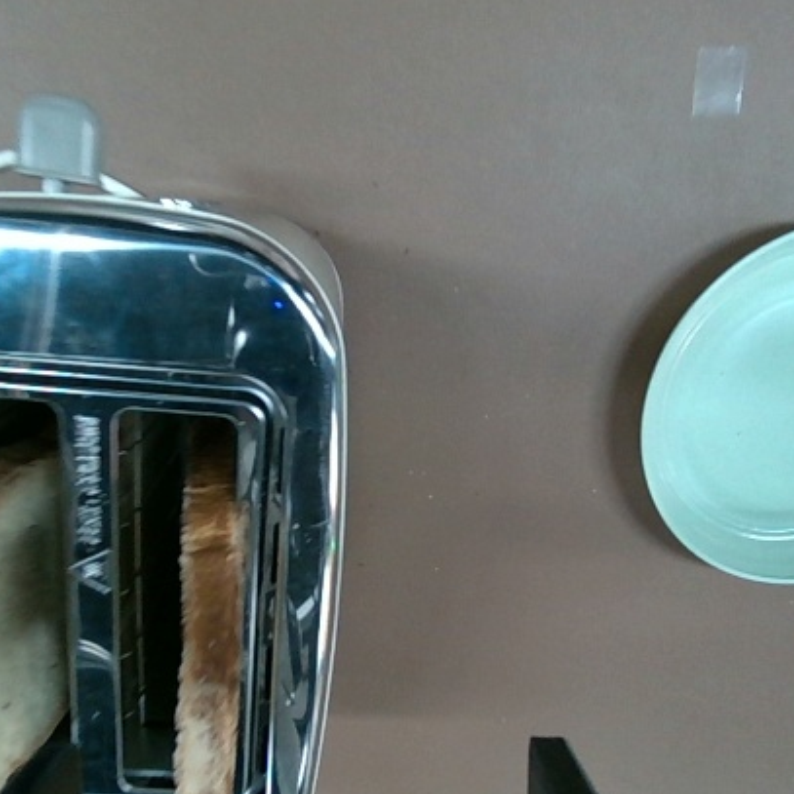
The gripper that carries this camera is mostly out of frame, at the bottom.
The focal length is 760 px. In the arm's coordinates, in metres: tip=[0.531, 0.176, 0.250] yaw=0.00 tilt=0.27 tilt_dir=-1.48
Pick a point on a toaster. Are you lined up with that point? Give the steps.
Toaster: pixel (295, 387)
Spot straight below the gripper: (317, 581)
Gap right in the image: about -0.004 m
Gap up in the image: about 0.063 m
Image right, in the arm's axes = (cos(yaw), sin(yaw)) = (cos(0.00), sin(0.00)) = (1.000, 0.000)
Image up, in the arm's axes = (-sin(yaw), cos(yaw)) = (0.000, 1.000)
Move = gap right * image right + gap up * image up = -0.004 * (1.000, 0.000) + 0.063 * (0.000, 1.000) = (-0.004, 0.063) m
Target = tip + move = (0.531, 0.176) + (-0.004, 0.063) = (0.527, 0.239) m
Length of the move = sqrt((-0.004)^2 + 0.063^2) = 0.063 m
Lined up (within 0.02 m)? 0.063 >= 0.02, so no
